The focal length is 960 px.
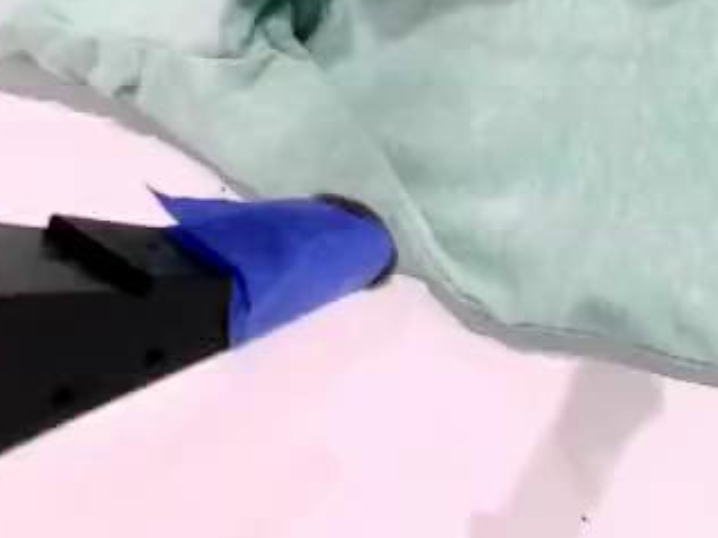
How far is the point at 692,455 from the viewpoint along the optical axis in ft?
0.472

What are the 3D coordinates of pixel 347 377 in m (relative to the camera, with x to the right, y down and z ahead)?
(-0.002, 0.024, 0.194)

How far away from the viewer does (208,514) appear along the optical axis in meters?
0.197

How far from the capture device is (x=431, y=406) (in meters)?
0.179

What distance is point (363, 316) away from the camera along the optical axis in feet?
0.655

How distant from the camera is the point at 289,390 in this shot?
0.202m

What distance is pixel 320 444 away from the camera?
190 millimetres

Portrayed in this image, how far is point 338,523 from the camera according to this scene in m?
0.178

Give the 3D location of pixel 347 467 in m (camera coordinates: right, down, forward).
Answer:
(-0.002, 0.041, 0.183)

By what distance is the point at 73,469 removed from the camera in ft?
0.748

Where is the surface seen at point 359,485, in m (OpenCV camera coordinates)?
(0.000, 0.044, 0.179)

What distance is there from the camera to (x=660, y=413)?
150 millimetres
